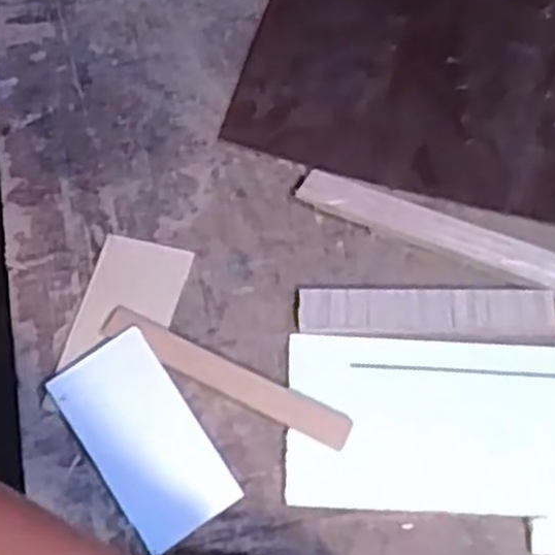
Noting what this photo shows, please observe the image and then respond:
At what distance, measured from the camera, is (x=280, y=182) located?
2.164 feet

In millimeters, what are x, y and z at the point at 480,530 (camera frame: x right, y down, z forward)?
(136, 169, 548)

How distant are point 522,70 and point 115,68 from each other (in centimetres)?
35.3

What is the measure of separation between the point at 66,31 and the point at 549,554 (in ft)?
1.905

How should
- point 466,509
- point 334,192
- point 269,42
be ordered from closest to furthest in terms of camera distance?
point 466,509 → point 334,192 → point 269,42

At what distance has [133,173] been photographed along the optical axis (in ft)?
2.198

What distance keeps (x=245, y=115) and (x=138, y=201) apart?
0.374ft

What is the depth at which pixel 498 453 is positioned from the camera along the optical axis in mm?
567

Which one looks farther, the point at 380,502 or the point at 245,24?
the point at 245,24

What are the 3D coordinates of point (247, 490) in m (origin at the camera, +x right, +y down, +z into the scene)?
(-0.021, 0.146, 0.566)

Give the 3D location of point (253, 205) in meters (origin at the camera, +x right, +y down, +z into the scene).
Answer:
(-0.020, -0.058, 0.656)

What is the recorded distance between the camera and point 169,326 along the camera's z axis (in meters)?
0.613

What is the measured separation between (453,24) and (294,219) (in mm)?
231

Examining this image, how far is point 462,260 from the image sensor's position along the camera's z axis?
616 mm

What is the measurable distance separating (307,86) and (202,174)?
119 millimetres

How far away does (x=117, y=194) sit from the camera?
2.175 feet

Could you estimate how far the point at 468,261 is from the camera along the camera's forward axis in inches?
24.22

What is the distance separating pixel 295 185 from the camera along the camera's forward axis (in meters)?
0.656

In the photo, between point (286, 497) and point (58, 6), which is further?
point (58, 6)

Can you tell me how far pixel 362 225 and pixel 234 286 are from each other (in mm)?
110

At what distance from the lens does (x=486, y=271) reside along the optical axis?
60.9cm

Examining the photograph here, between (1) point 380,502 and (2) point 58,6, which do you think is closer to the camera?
(1) point 380,502

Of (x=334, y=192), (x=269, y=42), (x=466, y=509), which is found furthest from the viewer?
(x=269, y=42)
